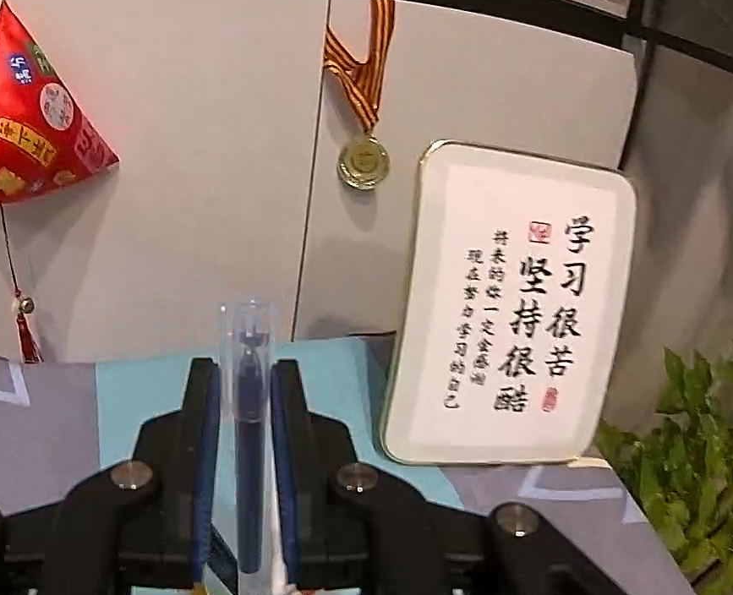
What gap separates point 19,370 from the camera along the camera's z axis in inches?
14.54

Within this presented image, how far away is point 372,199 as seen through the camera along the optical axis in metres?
0.65

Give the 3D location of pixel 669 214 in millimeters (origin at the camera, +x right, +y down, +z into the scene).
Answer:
(530, -123, 776)

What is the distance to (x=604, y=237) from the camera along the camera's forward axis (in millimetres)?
380

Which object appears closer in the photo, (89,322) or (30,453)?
(30,453)

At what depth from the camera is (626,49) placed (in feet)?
2.27

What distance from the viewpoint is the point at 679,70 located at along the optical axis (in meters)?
0.69

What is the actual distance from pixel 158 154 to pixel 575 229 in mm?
425

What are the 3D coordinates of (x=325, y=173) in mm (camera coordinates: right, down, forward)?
(-47, -148, 609)

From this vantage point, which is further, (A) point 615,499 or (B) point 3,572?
(A) point 615,499

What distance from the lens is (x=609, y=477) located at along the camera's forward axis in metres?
0.40

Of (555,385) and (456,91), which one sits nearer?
(555,385)

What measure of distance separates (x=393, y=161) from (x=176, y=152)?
0.871 ft

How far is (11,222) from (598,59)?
82.8 cm

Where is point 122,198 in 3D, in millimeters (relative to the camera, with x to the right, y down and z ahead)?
(-273, -111, 530)

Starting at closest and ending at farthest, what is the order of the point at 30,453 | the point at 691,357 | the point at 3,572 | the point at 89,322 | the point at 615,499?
1. the point at 3,572
2. the point at 30,453
3. the point at 615,499
4. the point at 89,322
5. the point at 691,357

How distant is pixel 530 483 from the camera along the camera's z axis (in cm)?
39.0

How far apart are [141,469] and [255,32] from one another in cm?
51.1

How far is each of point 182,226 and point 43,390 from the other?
27.7 cm

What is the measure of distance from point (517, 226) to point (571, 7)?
0.48 meters

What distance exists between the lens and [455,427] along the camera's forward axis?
38.8 cm

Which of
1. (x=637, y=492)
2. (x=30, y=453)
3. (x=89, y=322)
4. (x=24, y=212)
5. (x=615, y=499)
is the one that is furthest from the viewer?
(x=89, y=322)

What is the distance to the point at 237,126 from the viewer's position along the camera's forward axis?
533 mm
